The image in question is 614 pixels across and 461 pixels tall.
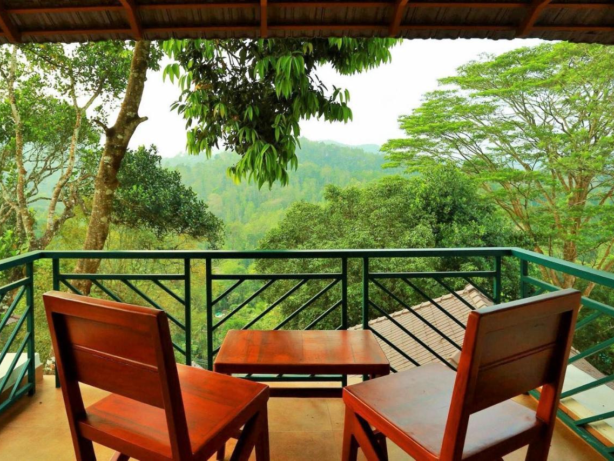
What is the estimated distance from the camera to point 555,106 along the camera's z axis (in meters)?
9.46

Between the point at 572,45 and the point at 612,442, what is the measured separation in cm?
944

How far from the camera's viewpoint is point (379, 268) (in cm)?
855

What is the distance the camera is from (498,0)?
1766 millimetres

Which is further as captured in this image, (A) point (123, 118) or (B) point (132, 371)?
(A) point (123, 118)

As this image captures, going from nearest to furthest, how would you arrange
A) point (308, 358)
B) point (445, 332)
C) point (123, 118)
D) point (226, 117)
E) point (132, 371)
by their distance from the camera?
point (132, 371)
point (308, 358)
point (226, 117)
point (123, 118)
point (445, 332)

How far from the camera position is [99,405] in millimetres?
1171

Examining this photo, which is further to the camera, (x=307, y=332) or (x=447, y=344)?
(x=447, y=344)

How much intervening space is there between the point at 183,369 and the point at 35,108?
29.6 feet

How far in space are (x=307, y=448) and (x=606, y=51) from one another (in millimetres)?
10038

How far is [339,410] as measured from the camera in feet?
6.83

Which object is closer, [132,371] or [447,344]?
[132,371]

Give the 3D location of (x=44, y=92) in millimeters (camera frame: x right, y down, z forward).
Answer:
(-5267, -2756, 8426)

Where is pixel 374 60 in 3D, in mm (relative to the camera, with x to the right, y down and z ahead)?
(597, -1502, 3801)

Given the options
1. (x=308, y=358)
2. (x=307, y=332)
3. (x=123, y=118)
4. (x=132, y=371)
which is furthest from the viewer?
(x=123, y=118)

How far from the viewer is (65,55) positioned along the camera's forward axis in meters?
8.17

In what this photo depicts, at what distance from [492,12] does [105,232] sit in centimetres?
618

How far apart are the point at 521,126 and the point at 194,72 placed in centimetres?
818

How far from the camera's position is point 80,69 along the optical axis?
8205mm

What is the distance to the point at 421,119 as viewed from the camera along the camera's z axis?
36.9ft

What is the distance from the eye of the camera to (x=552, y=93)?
31.1ft

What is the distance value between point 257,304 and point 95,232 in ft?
19.3

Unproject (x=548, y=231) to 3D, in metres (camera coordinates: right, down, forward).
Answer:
(5.19, 0.02, 9.34)
